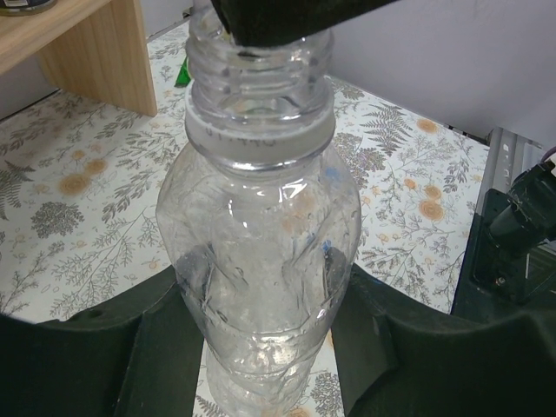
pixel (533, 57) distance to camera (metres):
0.58
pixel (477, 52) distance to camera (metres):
0.61
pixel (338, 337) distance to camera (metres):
0.12
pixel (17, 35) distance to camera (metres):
0.30
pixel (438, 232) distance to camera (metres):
0.51
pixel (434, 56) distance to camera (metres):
0.65
